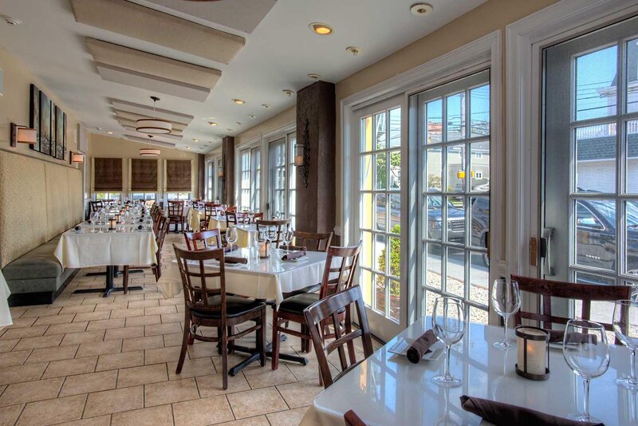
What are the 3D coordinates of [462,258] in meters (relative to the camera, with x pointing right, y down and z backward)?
(1.09, 0.35, -2.96)

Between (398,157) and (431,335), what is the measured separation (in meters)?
2.37

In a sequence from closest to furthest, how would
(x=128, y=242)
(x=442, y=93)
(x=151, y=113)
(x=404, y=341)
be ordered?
(x=404, y=341) → (x=442, y=93) → (x=128, y=242) → (x=151, y=113)

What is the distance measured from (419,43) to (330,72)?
3.93ft

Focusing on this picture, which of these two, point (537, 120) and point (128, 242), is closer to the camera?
point (537, 120)

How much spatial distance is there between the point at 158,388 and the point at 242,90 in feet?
12.8

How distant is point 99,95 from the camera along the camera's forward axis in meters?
6.97

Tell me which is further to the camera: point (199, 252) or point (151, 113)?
point (151, 113)

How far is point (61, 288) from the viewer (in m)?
5.07

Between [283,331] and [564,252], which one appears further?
[283,331]

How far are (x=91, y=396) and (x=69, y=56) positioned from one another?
4.25m

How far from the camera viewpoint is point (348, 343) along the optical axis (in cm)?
187

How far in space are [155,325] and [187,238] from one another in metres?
1.08

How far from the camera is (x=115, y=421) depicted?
7.48ft

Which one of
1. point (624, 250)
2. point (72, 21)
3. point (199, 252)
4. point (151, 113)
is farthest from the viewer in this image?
point (151, 113)

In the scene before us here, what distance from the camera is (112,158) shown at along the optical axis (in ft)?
44.2

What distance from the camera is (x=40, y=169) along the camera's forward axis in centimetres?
566

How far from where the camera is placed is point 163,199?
47.2 feet

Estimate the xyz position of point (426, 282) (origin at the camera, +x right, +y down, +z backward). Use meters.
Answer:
(0.92, 0.60, -3.32)

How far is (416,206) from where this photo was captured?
133 inches

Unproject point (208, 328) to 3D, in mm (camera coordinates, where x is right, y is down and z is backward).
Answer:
(-1148, 1198, -4039)

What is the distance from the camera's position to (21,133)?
15.8 ft

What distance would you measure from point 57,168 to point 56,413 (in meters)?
5.72
